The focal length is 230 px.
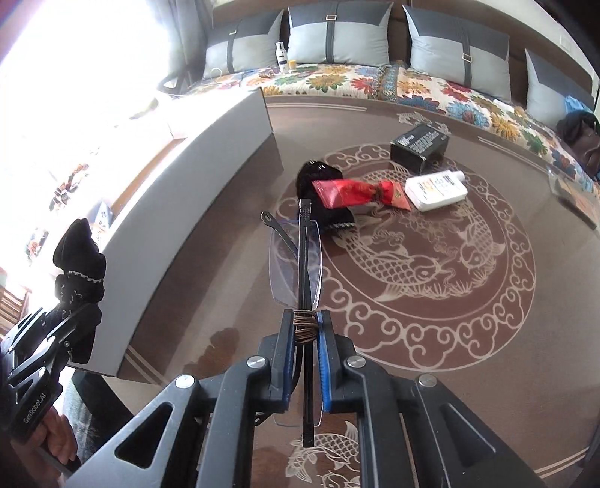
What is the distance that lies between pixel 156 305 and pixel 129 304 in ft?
0.123

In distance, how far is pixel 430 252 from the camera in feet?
0.751

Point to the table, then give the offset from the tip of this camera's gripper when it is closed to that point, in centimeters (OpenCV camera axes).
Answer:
[469,375], offset (15.8, 7.7, 2.8)

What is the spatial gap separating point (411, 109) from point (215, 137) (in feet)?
1.366

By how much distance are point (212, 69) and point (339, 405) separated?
1.706 metres

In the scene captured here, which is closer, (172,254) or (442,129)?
(172,254)

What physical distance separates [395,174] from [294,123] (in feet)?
0.779

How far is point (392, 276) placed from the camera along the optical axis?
22.3 centimetres

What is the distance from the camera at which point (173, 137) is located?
1.561 feet

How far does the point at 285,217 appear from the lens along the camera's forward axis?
28.1 cm

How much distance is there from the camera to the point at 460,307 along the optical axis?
0.635 feet

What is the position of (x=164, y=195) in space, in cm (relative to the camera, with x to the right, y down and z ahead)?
(-16.6, -7.3, 23.2)

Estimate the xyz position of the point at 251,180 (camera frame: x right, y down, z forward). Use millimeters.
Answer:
(-78, -115, 329)

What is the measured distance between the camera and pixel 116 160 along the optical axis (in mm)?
355

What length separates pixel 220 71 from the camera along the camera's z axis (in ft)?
3.403

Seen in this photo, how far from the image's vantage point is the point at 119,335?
20.7cm

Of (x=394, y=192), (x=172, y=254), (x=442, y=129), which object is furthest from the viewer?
(x=442, y=129)

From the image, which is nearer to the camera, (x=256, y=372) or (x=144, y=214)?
(x=256, y=372)
